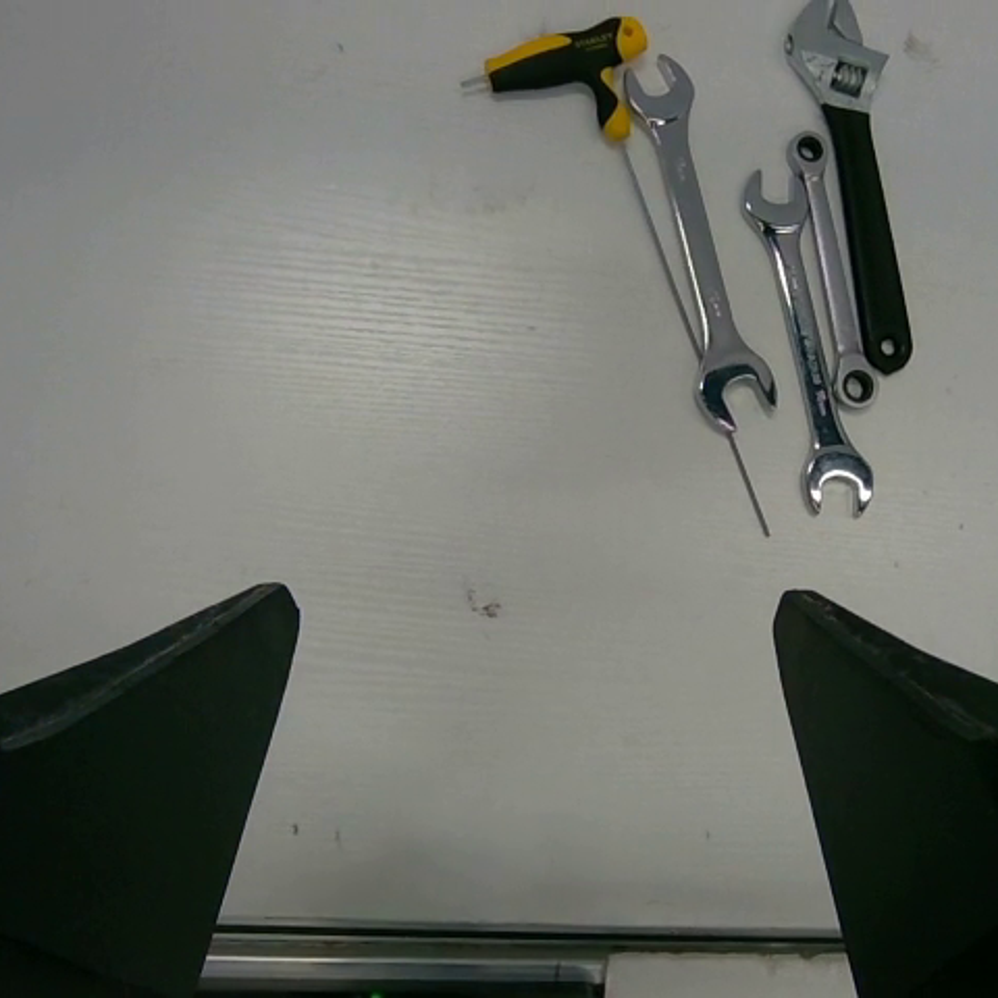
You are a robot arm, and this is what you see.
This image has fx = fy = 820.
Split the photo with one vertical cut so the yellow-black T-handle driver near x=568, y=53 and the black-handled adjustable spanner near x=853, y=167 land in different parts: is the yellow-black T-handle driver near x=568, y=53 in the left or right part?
left
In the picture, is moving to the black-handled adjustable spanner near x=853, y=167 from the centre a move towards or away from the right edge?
towards
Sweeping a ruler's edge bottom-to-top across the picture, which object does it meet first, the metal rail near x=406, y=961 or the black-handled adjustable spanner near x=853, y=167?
the metal rail
